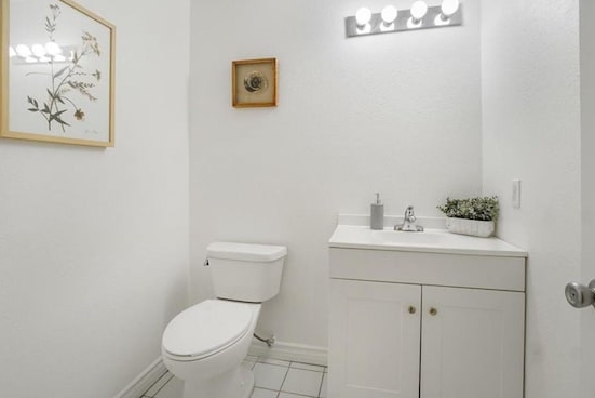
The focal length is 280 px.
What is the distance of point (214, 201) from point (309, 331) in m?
0.99

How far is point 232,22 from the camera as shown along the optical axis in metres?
1.77

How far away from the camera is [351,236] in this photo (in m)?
1.35

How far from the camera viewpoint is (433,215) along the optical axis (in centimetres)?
152

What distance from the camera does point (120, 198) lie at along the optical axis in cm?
134

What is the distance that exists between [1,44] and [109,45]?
442 millimetres

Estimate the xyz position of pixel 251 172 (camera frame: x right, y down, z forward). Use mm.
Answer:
(-283, -160, 1740)

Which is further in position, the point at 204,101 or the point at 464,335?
the point at 204,101

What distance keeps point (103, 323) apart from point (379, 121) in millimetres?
1667

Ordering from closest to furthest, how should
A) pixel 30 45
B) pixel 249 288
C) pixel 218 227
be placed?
pixel 30 45 < pixel 249 288 < pixel 218 227

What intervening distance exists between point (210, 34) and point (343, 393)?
2.11m

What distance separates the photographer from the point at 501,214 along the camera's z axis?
126 cm

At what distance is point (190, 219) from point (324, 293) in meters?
0.97

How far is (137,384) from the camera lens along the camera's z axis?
140 centimetres

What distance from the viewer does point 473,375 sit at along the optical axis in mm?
1077

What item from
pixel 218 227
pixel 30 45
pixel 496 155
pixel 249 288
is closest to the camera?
pixel 30 45

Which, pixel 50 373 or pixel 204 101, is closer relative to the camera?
pixel 50 373

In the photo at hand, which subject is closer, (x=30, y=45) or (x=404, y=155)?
(x=30, y=45)

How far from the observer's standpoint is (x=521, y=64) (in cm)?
107

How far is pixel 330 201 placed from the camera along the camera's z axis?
1632 mm

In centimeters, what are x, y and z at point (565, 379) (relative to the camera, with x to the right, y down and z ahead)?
(80, 54, 80)

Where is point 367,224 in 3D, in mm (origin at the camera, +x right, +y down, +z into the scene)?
(402, 146, 1587)

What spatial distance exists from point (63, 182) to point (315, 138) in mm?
1176
